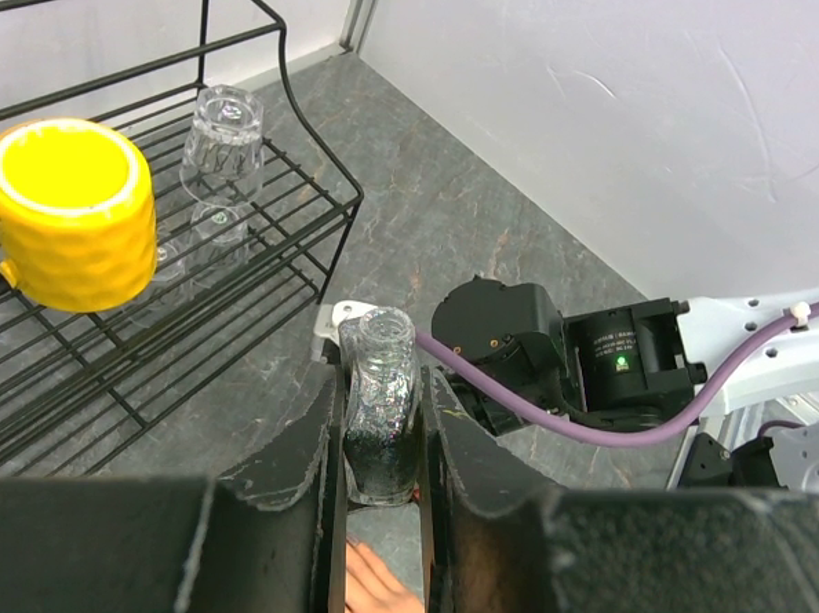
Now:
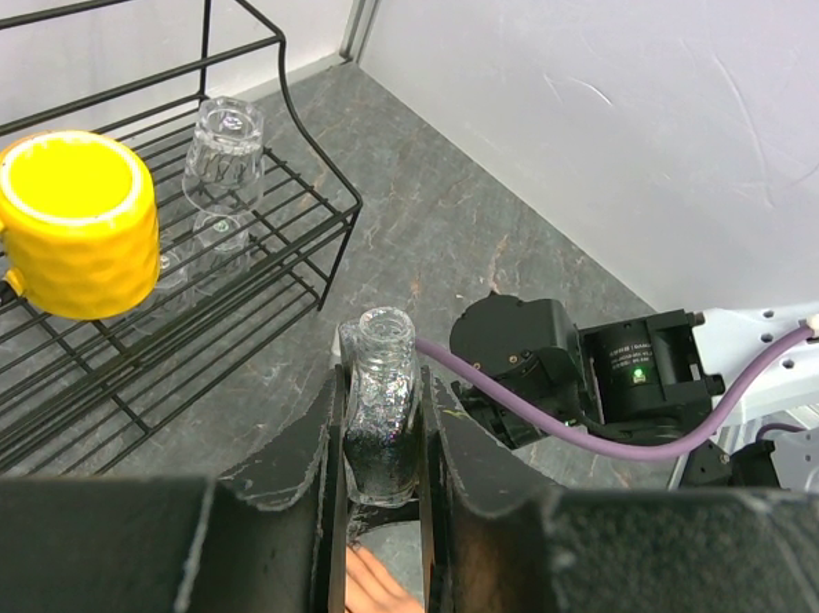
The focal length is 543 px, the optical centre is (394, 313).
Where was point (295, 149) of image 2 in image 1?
[295, 140]
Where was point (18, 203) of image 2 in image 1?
[11, 192]
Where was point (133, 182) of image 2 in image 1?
[129, 172]
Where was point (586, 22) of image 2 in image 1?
[590, 13]
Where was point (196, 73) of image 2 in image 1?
[194, 61]
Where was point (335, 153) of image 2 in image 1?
[335, 144]
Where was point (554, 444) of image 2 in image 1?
[552, 439]
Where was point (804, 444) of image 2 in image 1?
[801, 440]
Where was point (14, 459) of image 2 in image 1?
[9, 453]
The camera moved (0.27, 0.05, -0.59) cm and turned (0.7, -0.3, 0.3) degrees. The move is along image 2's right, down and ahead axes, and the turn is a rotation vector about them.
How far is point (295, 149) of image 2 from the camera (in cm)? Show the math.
Same point in image 1: (295, 140)
Lens distortion: small
Corrected for the turn = (295, 140) rotated by (-0.7, 0.3, -0.3) degrees = (297, 148)
Parallax in x = 297 - 295 = 2 px, too small to triangulate
Depth ~ 69.7 cm
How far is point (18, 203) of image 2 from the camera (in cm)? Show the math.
Same point in image 1: (11, 192)
Lens distortion: small
Corrected for the turn = (11, 192) rotated by (-0.7, 0.3, -0.3) degrees = (16, 201)
Parallax in x = 16 - 18 = -2 px, too small to triangulate
Depth ~ 28.2 cm
